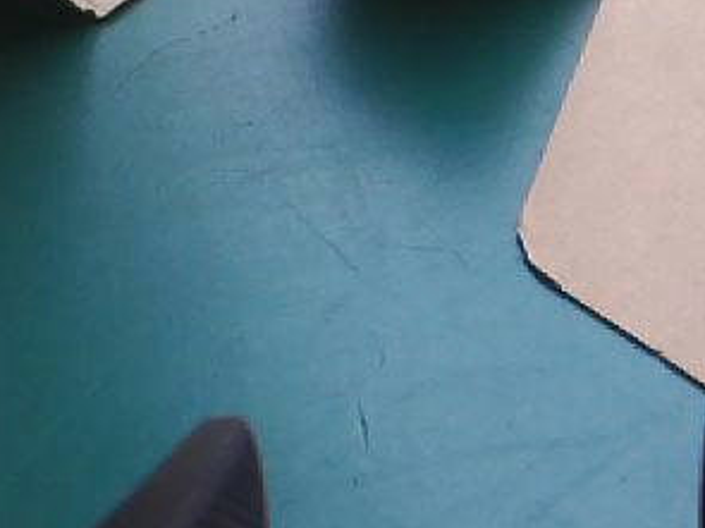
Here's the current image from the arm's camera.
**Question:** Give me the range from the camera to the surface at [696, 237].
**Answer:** Approximately 27.8 cm.

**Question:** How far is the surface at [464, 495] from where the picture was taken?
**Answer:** 25.3 cm.

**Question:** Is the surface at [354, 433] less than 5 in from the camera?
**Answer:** Nope

